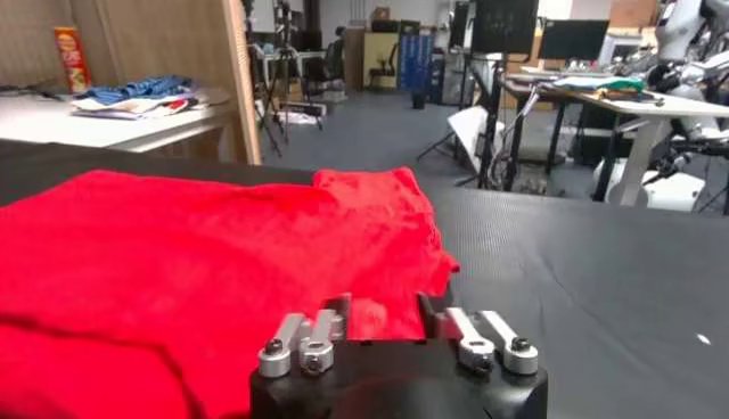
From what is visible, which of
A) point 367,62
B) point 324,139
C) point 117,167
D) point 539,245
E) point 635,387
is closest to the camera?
point 635,387

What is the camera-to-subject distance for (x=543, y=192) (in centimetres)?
256.2

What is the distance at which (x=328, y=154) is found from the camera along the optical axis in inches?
136.99

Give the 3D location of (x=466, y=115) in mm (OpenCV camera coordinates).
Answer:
(836, -844, 3149)

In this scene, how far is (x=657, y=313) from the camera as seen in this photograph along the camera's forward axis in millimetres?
292

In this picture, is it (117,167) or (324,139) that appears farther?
(324,139)

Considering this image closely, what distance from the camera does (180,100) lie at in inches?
40.25

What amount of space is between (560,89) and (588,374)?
1723 millimetres

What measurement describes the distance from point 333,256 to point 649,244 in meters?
0.33

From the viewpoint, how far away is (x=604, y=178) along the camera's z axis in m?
2.02

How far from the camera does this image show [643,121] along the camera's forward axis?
1210mm

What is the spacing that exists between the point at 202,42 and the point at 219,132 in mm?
412

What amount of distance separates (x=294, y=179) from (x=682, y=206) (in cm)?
265.9

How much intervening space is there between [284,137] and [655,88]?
3.07m

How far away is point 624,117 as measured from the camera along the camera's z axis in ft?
6.17

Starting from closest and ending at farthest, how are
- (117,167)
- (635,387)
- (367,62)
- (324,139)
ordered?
1. (635,387)
2. (117,167)
3. (324,139)
4. (367,62)

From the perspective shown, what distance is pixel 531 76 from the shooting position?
7.946 ft

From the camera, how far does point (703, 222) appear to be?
435 mm

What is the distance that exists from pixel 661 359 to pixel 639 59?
2929 mm

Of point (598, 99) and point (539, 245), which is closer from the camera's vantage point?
point (539, 245)

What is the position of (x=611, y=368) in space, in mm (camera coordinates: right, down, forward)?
(160, 99, 243)

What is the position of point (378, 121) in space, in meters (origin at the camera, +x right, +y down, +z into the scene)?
(0.151, -1.207, 4.788)

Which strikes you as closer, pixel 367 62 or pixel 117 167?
pixel 117 167
